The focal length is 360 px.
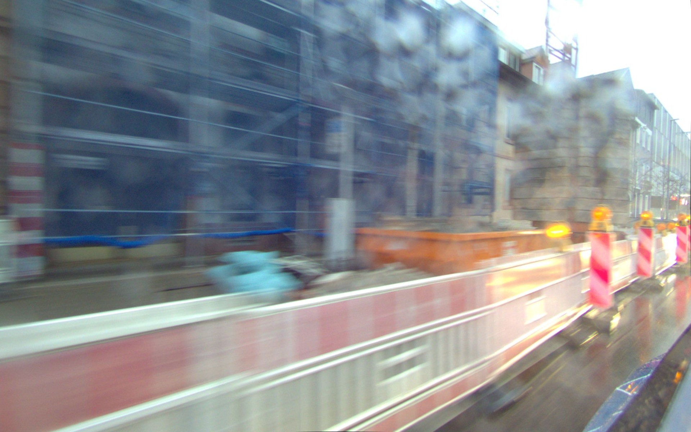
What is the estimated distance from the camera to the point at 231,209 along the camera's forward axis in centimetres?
913

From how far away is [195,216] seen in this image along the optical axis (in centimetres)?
880

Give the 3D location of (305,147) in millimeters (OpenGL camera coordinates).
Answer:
(-862, 1533, -8806)

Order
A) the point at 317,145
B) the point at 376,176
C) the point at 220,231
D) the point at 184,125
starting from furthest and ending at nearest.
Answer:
1. the point at 376,176
2. the point at 317,145
3. the point at 220,231
4. the point at 184,125

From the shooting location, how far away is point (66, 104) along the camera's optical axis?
281 inches

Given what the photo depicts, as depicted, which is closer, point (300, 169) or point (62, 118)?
point (62, 118)

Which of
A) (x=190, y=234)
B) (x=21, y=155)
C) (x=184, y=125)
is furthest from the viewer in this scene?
(x=190, y=234)

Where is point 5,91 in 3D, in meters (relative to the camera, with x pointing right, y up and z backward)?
(-6.05, 2.08, -6.45)

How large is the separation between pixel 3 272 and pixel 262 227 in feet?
18.0

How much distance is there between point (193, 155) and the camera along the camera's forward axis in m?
7.20

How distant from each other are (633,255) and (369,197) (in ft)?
24.5

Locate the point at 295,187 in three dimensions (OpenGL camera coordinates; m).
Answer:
(-1.31, 0.69, -10.30)

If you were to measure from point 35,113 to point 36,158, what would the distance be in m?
0.70

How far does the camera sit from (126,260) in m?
7.75

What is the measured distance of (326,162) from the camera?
934 centimetres

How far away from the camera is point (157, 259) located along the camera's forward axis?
8139 mm

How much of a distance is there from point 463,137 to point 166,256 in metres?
13.5

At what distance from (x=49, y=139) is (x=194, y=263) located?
3.14 meters

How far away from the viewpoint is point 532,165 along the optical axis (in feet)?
35.8

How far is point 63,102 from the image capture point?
7023mm

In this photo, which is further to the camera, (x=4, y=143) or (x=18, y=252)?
(x=4, y=143)

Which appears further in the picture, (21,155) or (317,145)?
(317,145)

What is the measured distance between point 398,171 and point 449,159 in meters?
5.67
